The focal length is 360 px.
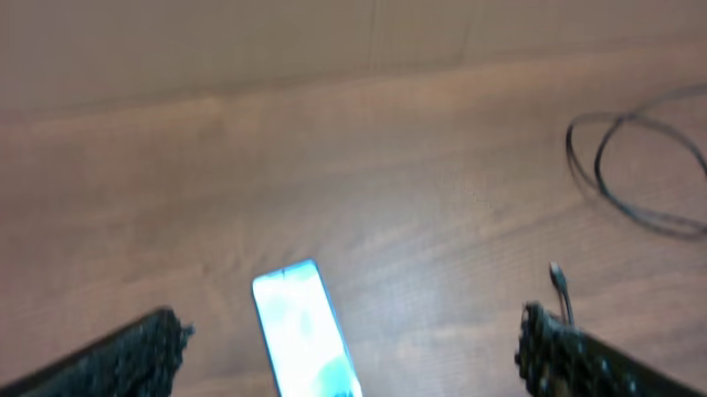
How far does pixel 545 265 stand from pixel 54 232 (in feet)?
1.900

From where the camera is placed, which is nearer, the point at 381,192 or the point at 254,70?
the point at 381,192

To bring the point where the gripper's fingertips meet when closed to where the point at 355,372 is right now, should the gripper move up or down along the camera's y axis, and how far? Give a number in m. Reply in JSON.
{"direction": "down", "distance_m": 0.143}

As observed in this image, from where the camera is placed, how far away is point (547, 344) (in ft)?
0.277

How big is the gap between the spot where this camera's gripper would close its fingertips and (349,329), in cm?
30.7

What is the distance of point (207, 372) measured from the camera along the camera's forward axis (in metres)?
0.360

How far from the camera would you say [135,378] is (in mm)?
78

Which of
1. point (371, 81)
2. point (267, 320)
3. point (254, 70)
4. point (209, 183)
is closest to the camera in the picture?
point (267, 320)

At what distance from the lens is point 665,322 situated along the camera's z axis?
1.315 ft

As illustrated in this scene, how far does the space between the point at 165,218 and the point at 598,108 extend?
2.053 feet

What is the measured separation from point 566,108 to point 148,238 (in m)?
0.598

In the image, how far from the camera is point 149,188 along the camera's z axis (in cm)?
44.7

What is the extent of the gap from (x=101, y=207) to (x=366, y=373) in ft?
1.205

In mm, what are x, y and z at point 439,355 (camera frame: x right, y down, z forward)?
(89, 165, 376)

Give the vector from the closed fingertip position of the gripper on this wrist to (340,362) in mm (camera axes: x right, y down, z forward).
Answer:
(-13, 130, 265)

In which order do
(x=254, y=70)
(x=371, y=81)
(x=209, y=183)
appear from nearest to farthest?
(x=209, y=183), (x=254, y=70), (x=371, y=81)

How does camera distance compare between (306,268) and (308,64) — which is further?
(308,64)

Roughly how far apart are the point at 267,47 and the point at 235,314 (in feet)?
1.107

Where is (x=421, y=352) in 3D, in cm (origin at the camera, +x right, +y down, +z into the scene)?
(7.0, 16.1, 37.6)

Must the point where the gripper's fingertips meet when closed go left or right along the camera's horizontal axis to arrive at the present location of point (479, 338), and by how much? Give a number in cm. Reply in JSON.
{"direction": "right", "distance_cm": 13.6}

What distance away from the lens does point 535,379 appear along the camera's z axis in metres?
0.089

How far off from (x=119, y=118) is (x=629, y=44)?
813 mm

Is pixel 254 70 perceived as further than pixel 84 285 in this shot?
Yes

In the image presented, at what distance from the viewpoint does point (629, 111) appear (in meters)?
0.537

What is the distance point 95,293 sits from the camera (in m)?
0.388

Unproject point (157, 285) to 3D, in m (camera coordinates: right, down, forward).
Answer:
(-0.218, 0.095, 0.395)

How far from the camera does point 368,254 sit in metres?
0.421
